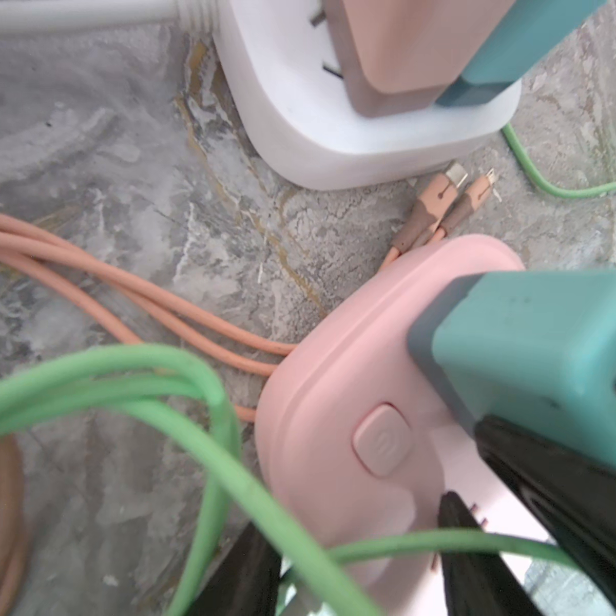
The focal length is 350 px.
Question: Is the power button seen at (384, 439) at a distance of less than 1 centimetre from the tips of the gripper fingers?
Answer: No.

